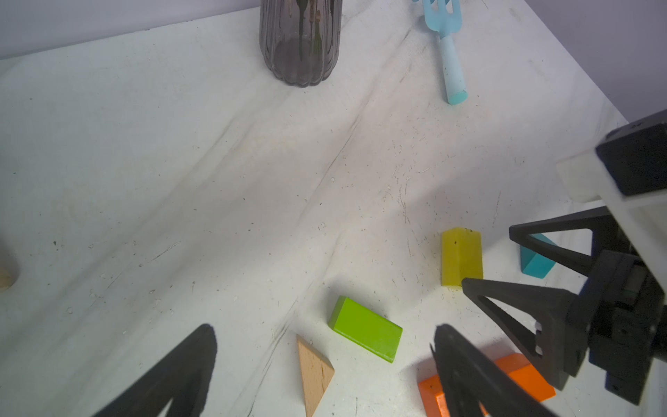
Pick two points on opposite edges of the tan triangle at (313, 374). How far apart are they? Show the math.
Real size ≈ 2.8 cm
Edges: (301, 376), (334, 372)
Apparent size = √((334 − 301)² + (376 − 372)²) = 33 px
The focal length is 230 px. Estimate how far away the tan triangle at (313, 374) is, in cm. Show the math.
Depth = focal length × real size ÷ apparent size = 230 × 2.8 ÷ 33 = 19.5 cm
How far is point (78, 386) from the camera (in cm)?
19.2
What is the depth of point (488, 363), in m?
0.072
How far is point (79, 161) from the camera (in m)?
0.243
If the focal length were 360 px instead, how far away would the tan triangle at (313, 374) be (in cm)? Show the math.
Depth = focal length × real size ÷ apparent size = 360 × 2.8 ÷ 33 = 30.5 cm
